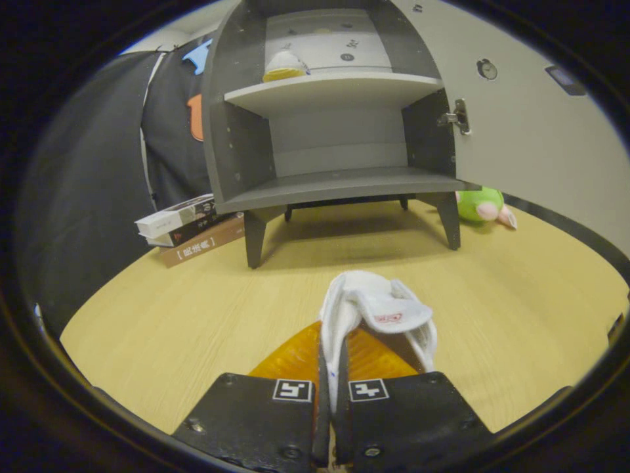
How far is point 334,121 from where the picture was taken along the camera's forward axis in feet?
1.45

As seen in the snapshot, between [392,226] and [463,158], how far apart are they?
0.25 meters

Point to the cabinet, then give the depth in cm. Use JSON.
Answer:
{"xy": [331, 131], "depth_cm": 45.6}

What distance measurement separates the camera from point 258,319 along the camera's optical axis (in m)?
0.23

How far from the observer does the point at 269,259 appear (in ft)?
1.22

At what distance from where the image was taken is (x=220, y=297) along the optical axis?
27.4 cm

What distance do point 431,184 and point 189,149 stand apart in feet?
2.72

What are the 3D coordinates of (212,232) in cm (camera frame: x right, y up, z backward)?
(-23.2, 1.0, -44.1)

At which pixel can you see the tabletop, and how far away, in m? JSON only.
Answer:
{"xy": [177, 309], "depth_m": 0.247}

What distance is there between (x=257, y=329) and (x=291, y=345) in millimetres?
119

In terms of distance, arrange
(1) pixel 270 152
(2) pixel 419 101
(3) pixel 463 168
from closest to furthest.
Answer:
(3) pixel 463 168 < (2) pixel 419 101 < (1) pixel 270 152

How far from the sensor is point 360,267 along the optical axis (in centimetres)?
31.3

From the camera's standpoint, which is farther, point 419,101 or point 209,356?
point 419,101

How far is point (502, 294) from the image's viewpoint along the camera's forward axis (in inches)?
7.26

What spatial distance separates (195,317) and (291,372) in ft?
0.71

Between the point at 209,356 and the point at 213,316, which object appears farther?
the point at 213,316

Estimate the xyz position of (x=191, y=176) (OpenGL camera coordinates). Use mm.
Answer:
(-492, 271, -697)

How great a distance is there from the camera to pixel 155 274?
0.35m

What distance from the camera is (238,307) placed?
25.2 cm
